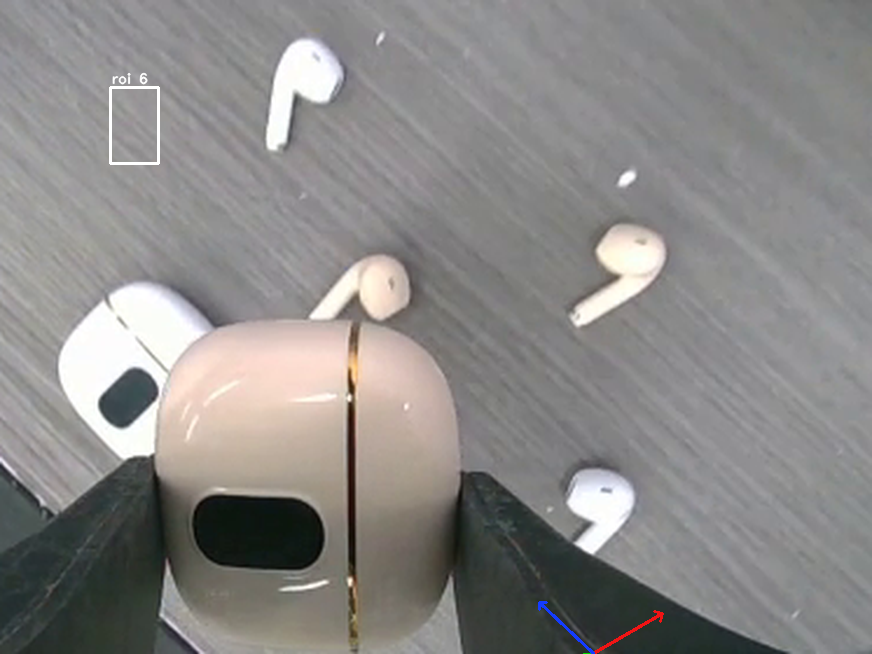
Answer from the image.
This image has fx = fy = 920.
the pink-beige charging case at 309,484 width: 1.7 inches
